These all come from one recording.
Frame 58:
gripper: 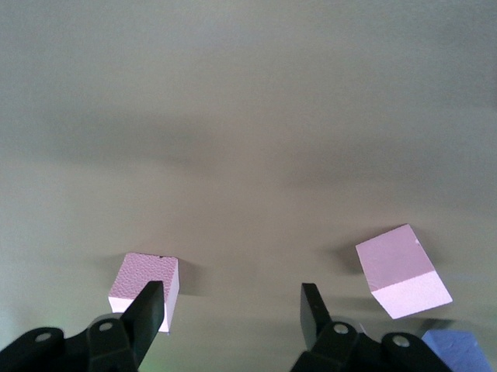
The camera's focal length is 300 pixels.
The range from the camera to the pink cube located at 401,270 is 28.3cm.
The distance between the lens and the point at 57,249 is 35.0cm.
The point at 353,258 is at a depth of 34.8cm.
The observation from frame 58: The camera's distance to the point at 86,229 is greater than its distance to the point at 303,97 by 9.7cm.
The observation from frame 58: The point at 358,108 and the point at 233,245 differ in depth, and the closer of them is the point at 358,108.
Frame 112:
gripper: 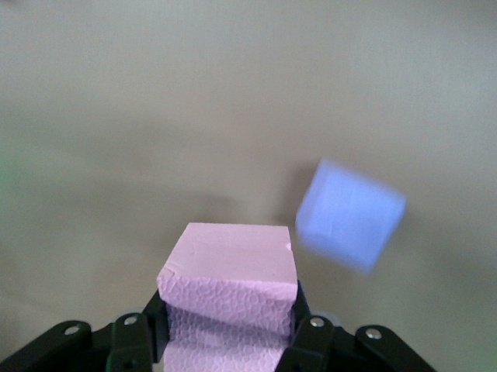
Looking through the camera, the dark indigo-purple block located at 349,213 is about 22.3cm away.
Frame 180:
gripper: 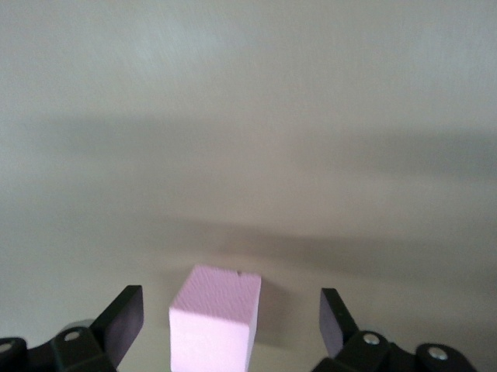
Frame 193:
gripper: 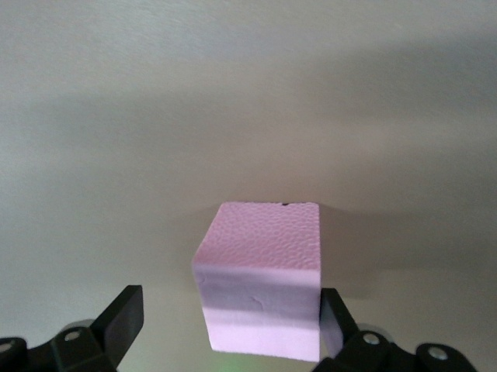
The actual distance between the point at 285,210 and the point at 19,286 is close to 25.9cm.
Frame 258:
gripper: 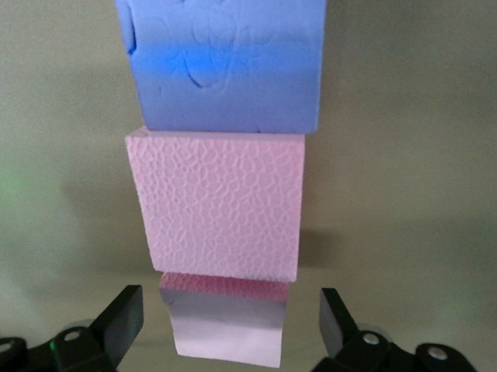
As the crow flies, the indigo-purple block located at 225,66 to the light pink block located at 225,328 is 12.8cm.
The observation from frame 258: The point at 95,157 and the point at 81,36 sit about 6.8cm from each other.
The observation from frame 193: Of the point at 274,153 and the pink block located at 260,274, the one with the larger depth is the point at 274,153.
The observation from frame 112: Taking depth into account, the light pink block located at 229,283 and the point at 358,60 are 20.8cm apart.
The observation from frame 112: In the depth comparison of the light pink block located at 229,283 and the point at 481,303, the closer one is the light pink block located at 229,283.
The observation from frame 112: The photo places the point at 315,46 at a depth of 24.2cm.
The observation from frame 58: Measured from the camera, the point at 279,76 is 22.4cm away.
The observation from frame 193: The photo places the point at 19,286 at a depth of 26.9cm.
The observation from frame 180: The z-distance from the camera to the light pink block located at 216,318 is 21.5cm.
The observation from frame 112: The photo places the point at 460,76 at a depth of 23.5cm.
